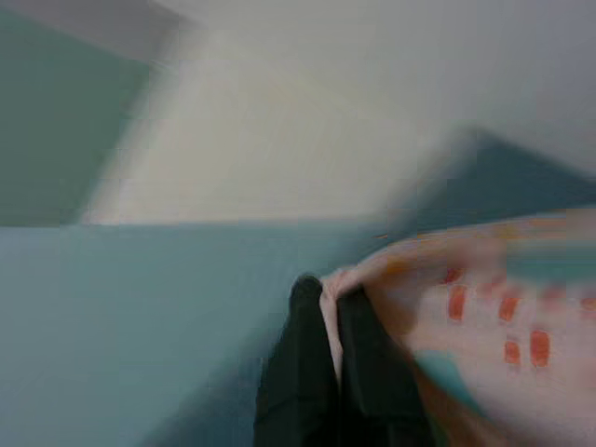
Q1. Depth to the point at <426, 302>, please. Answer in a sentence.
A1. From where the picture was taken, the point at <426, 302> is about 0.096 m away.

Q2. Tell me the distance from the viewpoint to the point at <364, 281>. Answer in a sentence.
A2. The point at <364, 281> sits 0.086 m from the camera.

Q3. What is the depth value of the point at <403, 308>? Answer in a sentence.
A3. From the viewpoint of this photo, the point at <403, 308> is 0.092 m away.

